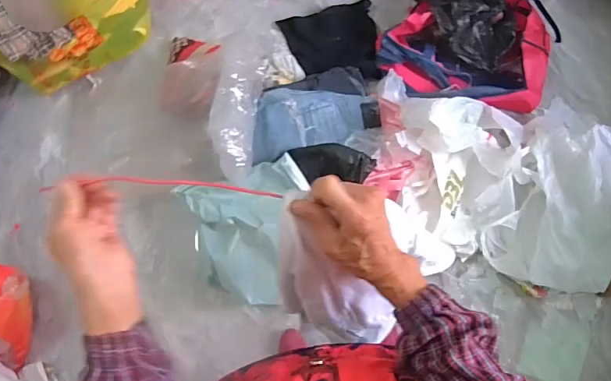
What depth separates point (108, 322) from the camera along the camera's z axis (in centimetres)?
34.3

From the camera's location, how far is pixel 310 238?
1.408ft

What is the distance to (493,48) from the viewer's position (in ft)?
4.25

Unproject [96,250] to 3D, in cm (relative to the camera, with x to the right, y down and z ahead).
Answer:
(-16.3, 4.3, 34.9)

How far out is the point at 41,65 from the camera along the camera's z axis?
4.160 ft

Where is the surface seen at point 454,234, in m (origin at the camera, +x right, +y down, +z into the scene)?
(0.377, 0.101, 1.181)

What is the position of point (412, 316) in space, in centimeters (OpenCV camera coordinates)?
(9.7, 11.0, 41.5)

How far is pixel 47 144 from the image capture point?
55.81 inches

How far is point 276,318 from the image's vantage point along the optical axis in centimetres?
126.7

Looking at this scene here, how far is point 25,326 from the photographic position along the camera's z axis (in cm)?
120.6

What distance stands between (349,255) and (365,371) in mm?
111

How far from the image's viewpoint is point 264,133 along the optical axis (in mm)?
1216

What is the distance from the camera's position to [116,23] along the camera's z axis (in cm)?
132.5
